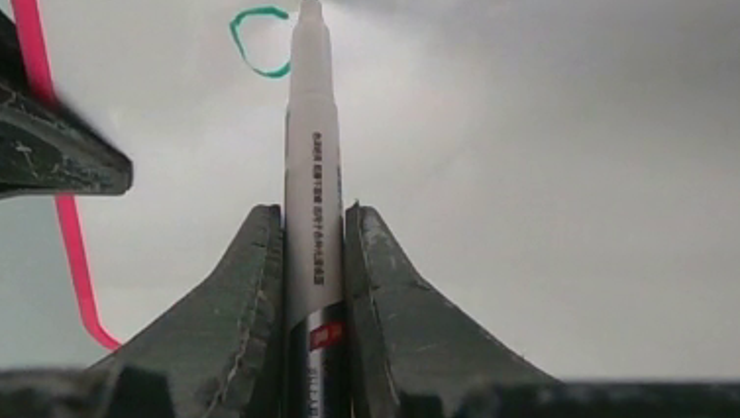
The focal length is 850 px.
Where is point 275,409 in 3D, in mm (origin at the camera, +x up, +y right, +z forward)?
(-24, -11, 104)

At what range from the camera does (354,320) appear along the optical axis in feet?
0.362

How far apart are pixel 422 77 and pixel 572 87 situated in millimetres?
34

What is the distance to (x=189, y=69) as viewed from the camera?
0.205m

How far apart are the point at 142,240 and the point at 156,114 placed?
2.34 inches

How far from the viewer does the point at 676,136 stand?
205 mm

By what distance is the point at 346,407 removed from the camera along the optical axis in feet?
0.371

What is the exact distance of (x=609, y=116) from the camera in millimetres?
202

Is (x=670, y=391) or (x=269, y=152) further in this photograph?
(x=269, y=152)

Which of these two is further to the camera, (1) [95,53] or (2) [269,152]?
(2) [269,152]

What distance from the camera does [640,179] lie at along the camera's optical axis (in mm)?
218

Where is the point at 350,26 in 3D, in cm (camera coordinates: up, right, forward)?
(4.1, -0.5, 18.9)

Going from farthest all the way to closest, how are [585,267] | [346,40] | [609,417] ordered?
[585,267] > [346,40] > [609,417]

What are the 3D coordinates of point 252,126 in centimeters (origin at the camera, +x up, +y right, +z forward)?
(2.2, -3.1, 21.9)

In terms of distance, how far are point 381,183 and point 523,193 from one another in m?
0.038

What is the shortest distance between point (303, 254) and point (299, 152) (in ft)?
0.080

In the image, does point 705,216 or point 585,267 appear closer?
point 705,216

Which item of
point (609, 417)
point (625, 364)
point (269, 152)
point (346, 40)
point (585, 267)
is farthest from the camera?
point (625, 364)

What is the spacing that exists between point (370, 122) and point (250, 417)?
0.472 feet

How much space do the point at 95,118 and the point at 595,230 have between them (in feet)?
0.457

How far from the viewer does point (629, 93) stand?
19.6 centimetres

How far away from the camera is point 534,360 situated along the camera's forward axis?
291mm

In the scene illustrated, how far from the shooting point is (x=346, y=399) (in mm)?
113
